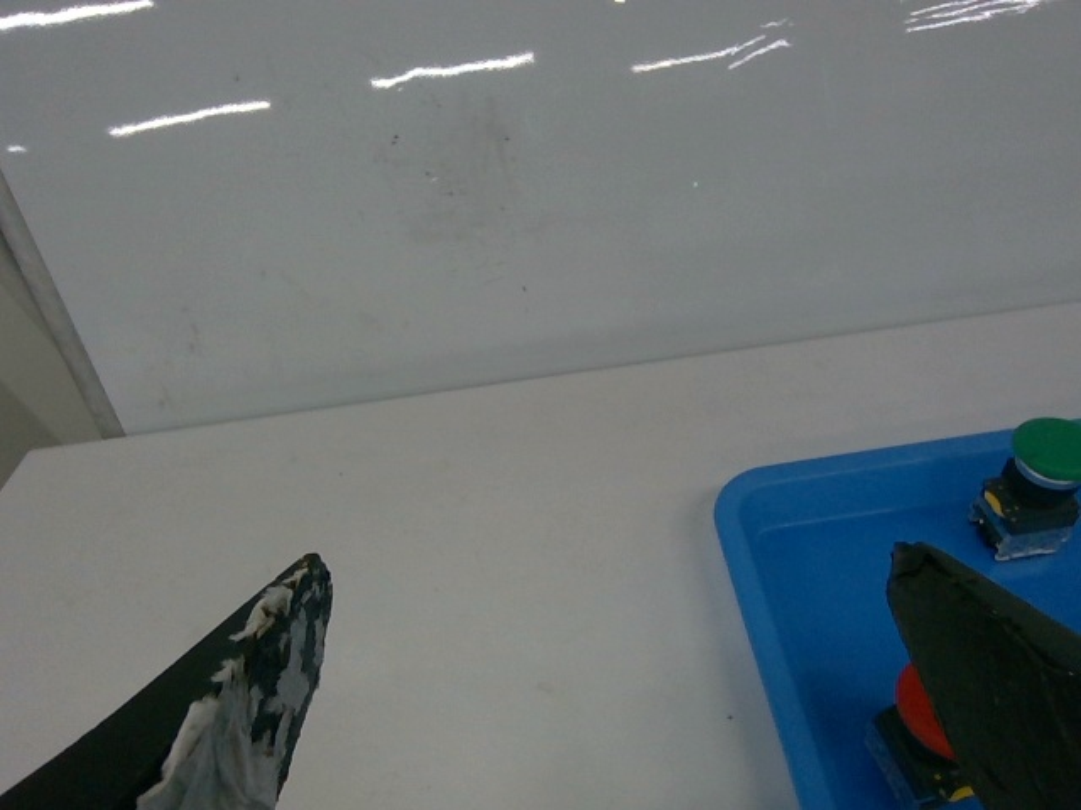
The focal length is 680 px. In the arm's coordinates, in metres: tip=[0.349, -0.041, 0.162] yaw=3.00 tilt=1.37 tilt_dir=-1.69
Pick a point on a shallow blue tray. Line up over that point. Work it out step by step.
Shallow blue tray: pixel (808, 530)
Where the gripper would land: below the picture
Error right in the picture ≈ 0.101 m
Error up in the picture ≈ 0.177 m
Picture right, in the arm's axes = (cos(yaw), sin(yaw)) = (cos(3.00), sin(3.00)) = (-0.990, 0.141)
Picture up, in the arm's axes = (-sin(yaw), cos(yaw)) = (-0.141, -0.990)
Move = error right × picture right + error up × picture up = 0.101 × (-0.990, 0.141) + 0.177 × (-0.141, -0.990) = (-0.125, -0.161) m
New position = tip + move = (0.349, -0.041) + (-0.125, -0.161) = (0.224, -0.202) m
Length of the move = √((-0.125)² + (-0.161)²) = 0.204 m
Lined up to begin with (within 0.02 m)? 0.204 ≥ 0.02, so no
